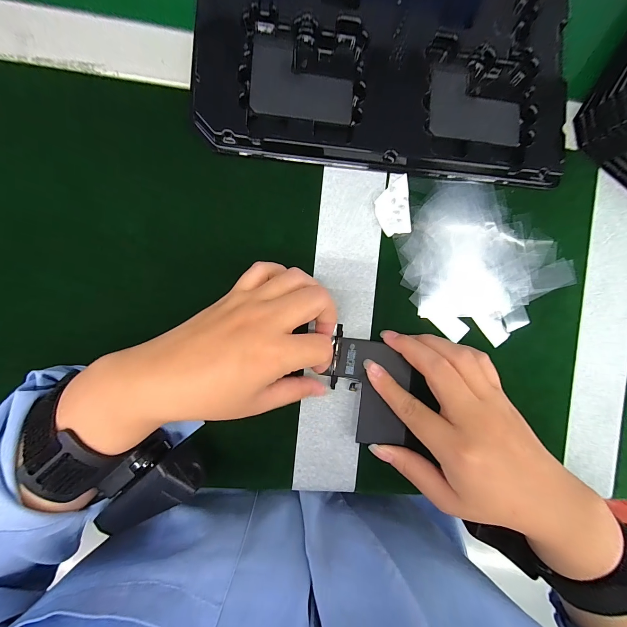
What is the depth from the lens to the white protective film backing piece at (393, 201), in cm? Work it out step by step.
Opposite edges: (390, 174), (395, 235)
Physical size parallel to the image plane ≈ 4.9 cm
Apparent size = sqrt((395 - 390)^2 + (235 - 174)^2) = 61 px
Focal length ≈ 290 px
Depth = focal length * physical size / apparent size = 290 * 4.9 / 61 = 23.3 cm
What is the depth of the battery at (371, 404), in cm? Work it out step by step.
Opposite edges: (370, 340), (370, 444)
Physical size parallel to the image plane ≈ 8.0 cm
Apparent size = 444 - 340 = 104 px
Depth = focal length * physical size / apparent size = 290 * 8.0 / 104 = 22.3 cm
